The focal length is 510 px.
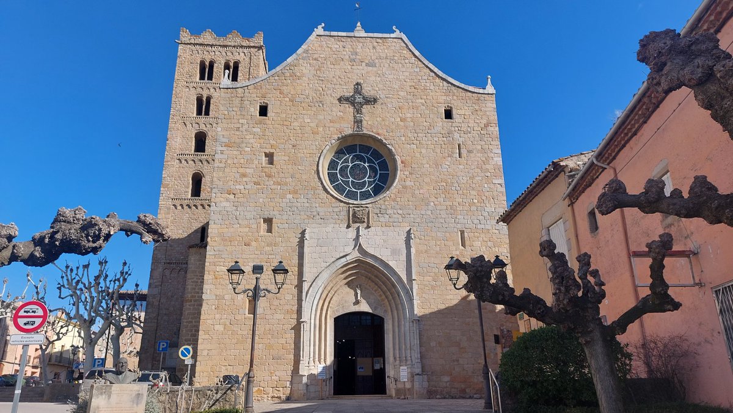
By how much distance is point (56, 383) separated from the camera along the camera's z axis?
19.2 m

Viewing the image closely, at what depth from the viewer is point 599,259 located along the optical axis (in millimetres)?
11641

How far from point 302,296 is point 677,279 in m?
10.5

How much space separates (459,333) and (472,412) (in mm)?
6155

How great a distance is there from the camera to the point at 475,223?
1745 centimetres

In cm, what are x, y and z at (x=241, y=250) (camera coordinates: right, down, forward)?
(-407, 144, 1653)

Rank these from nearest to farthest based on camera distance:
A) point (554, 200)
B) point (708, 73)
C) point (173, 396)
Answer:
1. point (708, 73)
2. point (173, 396)
3. point (554, 200)

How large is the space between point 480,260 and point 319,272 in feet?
30.1

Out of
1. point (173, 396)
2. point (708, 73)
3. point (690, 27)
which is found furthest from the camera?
point (173, 396)

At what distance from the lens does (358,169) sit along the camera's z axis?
60.2 ft

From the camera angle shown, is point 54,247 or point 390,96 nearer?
point 54,247

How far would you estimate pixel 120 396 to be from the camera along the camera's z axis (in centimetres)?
857

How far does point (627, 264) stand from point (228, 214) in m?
12.0

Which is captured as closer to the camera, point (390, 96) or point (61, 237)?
point (61, 237)

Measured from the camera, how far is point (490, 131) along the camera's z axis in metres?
18.8

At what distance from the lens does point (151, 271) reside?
25.1 m

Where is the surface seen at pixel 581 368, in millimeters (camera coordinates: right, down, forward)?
(3574, 2681, 8422)

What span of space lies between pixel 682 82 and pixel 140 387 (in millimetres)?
9215

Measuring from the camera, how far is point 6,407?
46.4 feet

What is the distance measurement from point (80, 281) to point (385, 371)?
16.3 metres

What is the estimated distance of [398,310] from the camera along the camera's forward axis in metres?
16.4

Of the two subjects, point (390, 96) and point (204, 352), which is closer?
point (204, 352)

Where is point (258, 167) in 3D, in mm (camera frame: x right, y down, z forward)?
(-3773, -1371, 17656)
